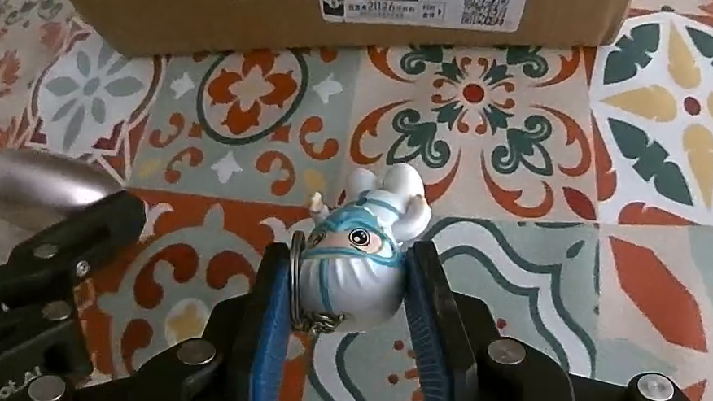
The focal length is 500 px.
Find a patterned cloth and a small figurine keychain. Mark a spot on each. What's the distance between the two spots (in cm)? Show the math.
Patterned cloth: at (706, 204), depth ≈ 14.8 cm
Small figurine keychain: at (358, 268), depth ≈ 10.5 cm
Gap in the image plane ≈ 12.8 cm
Depth gap = 14.8 − 10.5 = 4.3 cm
Distance = √(gap in the image plane² + depth gap²) = √(12.8² + 4.3²) = 13.5 cm
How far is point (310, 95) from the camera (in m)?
0.20
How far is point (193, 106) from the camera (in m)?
0.21
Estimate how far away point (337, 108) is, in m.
0.20
